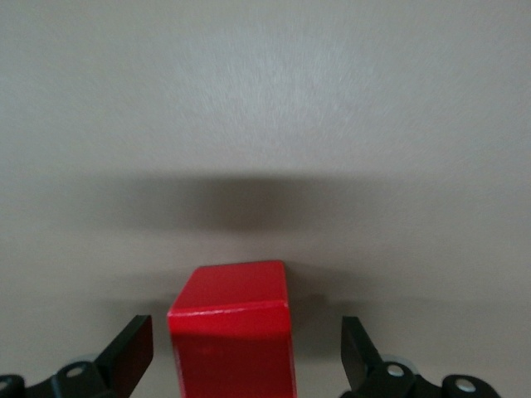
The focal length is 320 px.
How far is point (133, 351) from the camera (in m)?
0.13
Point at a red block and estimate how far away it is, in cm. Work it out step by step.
Position in the image: (229, 323)
Edges: (172, 338), (291, 328)
Size in the image = √((291 - 172)² + (338 - 328)²) = 119 px
Actual size ≈ 4.8 cm
Distance from the camera = focal length × actual size / size in the image = 320 × 4.8 / 119 = 12.9 cm
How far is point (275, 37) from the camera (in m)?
0.15
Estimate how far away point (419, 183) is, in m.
0.17
